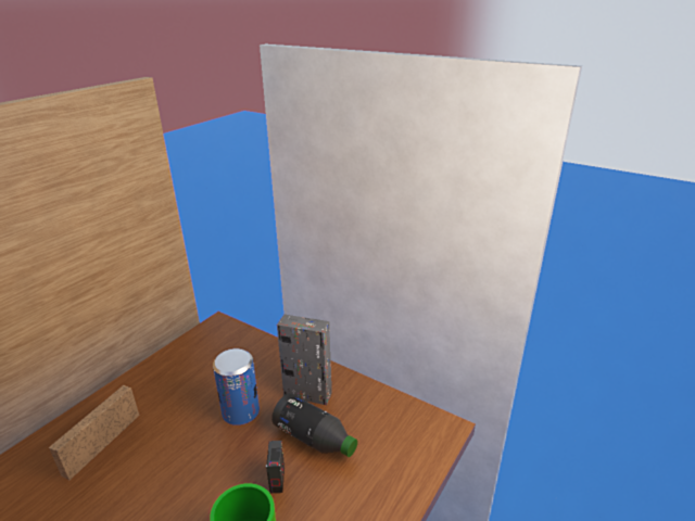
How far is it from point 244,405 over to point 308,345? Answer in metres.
0.149
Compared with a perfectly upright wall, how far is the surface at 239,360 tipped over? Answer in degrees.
90
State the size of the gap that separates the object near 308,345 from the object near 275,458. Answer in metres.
0.143
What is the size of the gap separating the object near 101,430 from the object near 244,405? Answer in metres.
0.148
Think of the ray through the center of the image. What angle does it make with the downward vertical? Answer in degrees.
61
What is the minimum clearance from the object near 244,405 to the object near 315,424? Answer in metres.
0.046
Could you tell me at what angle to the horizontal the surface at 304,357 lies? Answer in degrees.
90
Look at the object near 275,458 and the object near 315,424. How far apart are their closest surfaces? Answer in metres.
0.041
